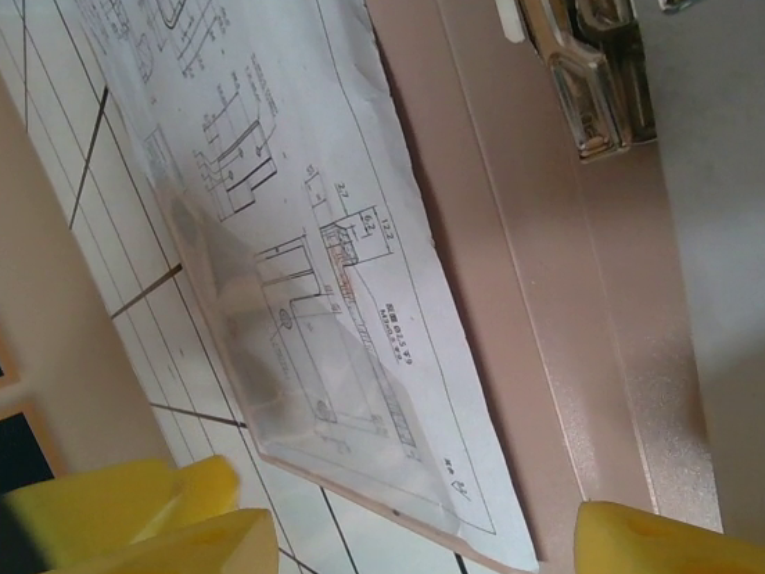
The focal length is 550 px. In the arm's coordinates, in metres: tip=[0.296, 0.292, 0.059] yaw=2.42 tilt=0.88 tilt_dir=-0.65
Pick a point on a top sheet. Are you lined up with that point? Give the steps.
Top sheet: pixel (255, 103)
Spot straight below the gripper: (579, 424)
Gap right in the image ≈ -0.124 m
Gap up in the image ≈ 0.055 m
Image right, in the arm's axes = (cos(yaw), sin(yaw)) = (cos(2.42), sin(2.42)) = (-0.751, 0.661)
Image up, in the arm's axes = (-sin(yaw), cos(yaw)) = (-0.661, -0.751)
Move = gap right × image right + gap up × image up = -0.124 × (-0.751, 0.661) + 0.055 × (-0.661, -0.751) = (0.057, -0.123) m
New position = tip + move = (0.296, 0.292) + (0.057, -0.123) = (0.353, 0.169) m
Length of the move = √(0.057² + (-0.123)²) = 0.136 m
Lined up (within 0.02 m)? 0.136 ≥ 0.02, so no
